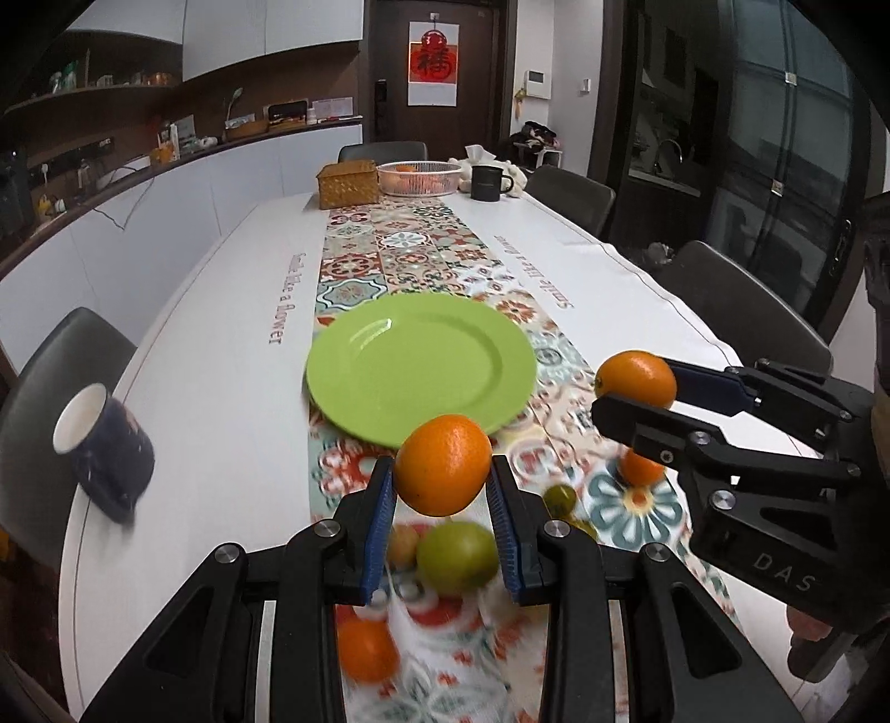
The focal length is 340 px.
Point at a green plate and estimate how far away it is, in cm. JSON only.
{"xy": [396, 362], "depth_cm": 33.4}
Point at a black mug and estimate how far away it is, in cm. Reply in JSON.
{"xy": [486, 177], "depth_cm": 79.4}
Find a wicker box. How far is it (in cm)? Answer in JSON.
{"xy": [350, 182], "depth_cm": 74.1}
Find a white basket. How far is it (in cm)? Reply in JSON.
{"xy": [431, 177], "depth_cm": 79.9}
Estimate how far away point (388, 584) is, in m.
0.188
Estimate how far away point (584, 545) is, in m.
0.070
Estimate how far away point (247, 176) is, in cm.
141.0
